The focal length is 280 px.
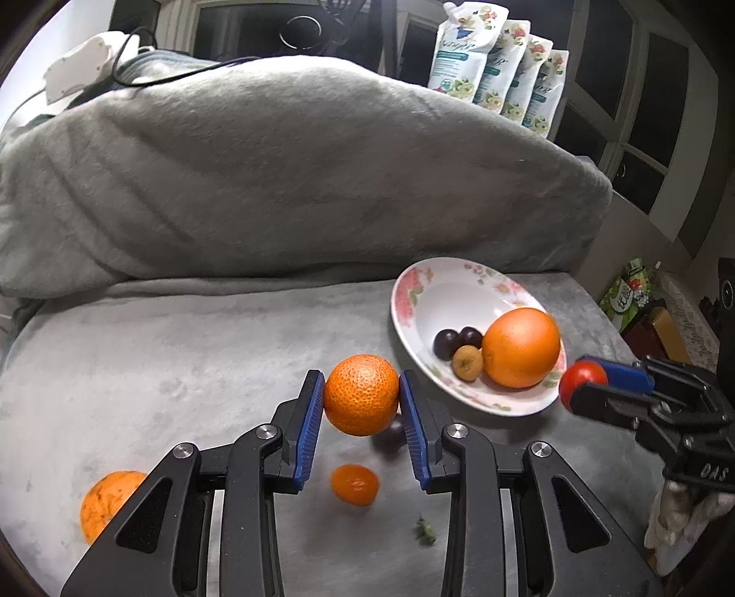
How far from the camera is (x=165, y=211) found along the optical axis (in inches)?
6.67

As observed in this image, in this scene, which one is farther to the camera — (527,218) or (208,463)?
(527,218)

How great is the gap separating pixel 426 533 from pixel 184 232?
0.273m

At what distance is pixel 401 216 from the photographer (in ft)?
0.771

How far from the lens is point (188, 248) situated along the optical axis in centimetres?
20.3

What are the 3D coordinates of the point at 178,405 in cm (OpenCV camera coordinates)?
(-12.7, 7.0, 15.6)

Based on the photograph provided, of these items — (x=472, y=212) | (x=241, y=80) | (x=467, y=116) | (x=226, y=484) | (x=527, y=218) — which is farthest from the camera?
(x=527, y=218)

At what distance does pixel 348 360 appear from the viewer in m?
0.122

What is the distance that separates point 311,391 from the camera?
0.336 feet

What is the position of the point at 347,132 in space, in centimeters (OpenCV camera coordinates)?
(-1.0, -12.1, 17.3)

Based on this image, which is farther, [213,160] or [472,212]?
[472,212]

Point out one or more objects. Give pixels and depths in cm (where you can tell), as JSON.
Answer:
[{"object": "dark fruit", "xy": [388, 436]}, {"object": "small brownish fruit", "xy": [467, 361], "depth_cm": 20.4}, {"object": "kumquat", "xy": [355, 484], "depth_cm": 13.3}, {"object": "mandarin", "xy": [361, 395], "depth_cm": 10.7}, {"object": "grey blanket", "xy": [160, 357], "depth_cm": 17.7}]

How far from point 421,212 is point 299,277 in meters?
0.130

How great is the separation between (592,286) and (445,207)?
56.7 cm

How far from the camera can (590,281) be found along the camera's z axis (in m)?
0.500

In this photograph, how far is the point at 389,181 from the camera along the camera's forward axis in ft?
0.681

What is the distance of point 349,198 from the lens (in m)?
0.209

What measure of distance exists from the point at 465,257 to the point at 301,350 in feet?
0.702
